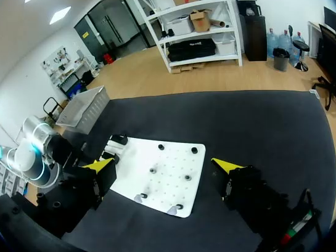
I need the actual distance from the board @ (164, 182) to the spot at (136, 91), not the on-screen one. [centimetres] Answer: Just about 203.3 cm.
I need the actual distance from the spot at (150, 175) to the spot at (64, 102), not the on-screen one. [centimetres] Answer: Just about 446.1 cm.
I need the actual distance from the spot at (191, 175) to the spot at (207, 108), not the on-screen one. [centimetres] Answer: Just about 18.3 cm.
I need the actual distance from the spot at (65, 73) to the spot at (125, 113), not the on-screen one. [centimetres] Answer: Just about 449.0 cm.
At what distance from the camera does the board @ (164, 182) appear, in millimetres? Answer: 256 mm from the camera.
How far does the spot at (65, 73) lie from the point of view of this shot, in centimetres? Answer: The camera is 307.1 cm from the spot at (65, 73).
